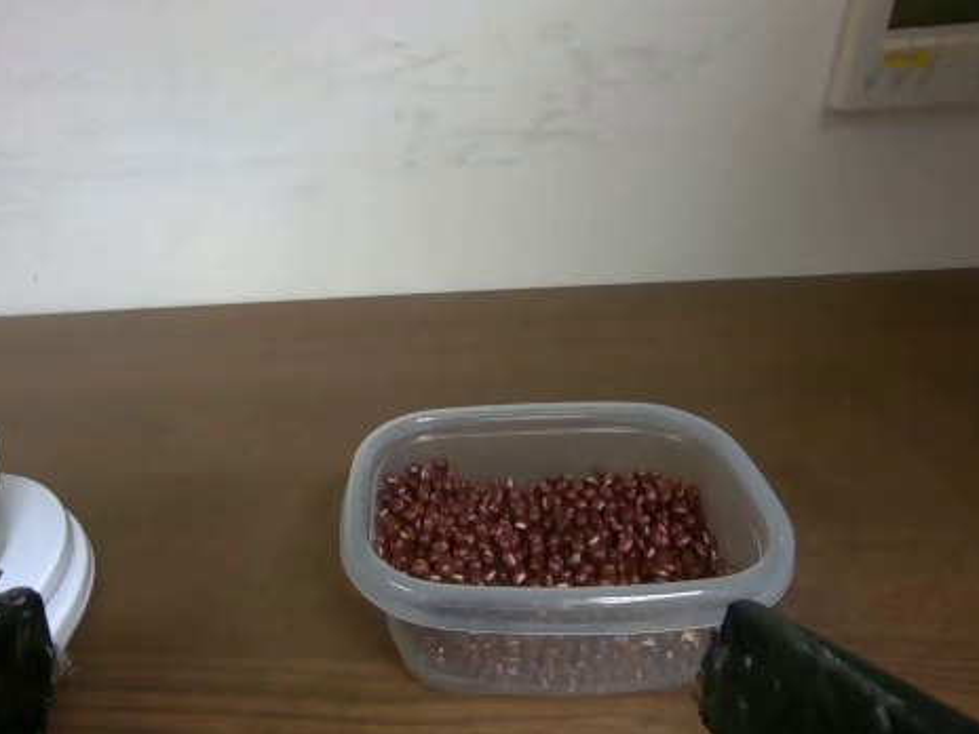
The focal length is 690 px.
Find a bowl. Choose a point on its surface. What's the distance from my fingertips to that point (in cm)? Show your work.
Where the fingertips would meet: pixel (387, 629), depth ~ 9.5 cm
Bowl: pixel (602, 640), depth ~ 23.4 cm
Forward = object depth - fingertip depth = 23.4 - 9.5 = 13.9 cm
Right of the fingertips ~ 7.4 cm
Down from the fingertips ~ 5.5 cm
Straight-line distance = sqrt(forward**2 + right**2 + down**2) = sqrt(13.9**2 + 7.4**2 + 5.5**2) = 16.7 cm
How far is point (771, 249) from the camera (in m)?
0.600
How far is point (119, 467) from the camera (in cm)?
42.5
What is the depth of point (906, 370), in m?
0.463
